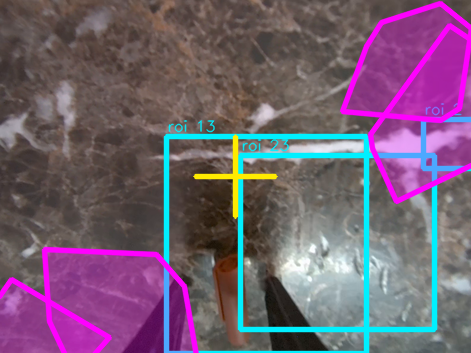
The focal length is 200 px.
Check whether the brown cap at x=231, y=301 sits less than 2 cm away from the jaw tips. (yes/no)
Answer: Yes
